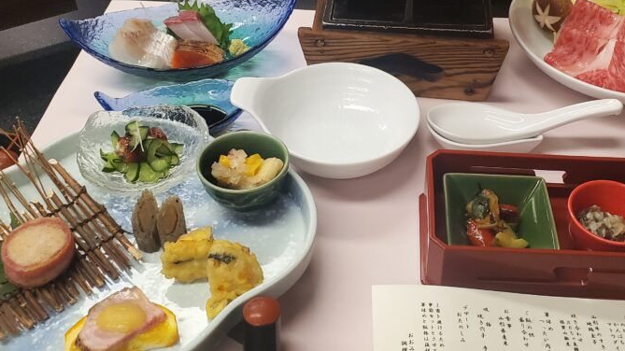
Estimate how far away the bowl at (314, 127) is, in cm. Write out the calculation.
Edges: (230, 101), (417, 101)
Real size ≈ 14.2 cm
Size in the image = 417 − 230 = 187 px
Focal length ≈ 720 px
Distance from the camera = focal length × real size / size in the image = 720 × 14.2 / 187 = 54.7 cm
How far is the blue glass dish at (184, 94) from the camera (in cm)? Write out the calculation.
Edges: (95, 98), (233, 82)
Real size ≈ 10.9 cm
Size in the image = √((233 − 95)² + (98 − 82)²) = 139 px
Distance from the camera = focal length × real size / size in the image = 720 × 10.9 / 139 = 56.5 cm
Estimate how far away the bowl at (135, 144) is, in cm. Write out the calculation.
Edges: (78, 142), (210, 140)
Real size ≈ 8.4 cm
Size in the image = √((210 − 78)² + (142 − 140)²) = 132 px
Distance from the camera = focal length × real size / size in the image = 720 × 8.4 / 132 = 45.8 cm
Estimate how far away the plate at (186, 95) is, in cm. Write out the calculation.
Edges: (95, 98), (233, 83)
Real size ≈ 10.9 cm
Size in the image = √((233 − 95)² + (98 − 83)²) = 139 px
Distance from the camera = focal length × real size / size in the image = 720 × 10.9 / 139 = 56.5 cm
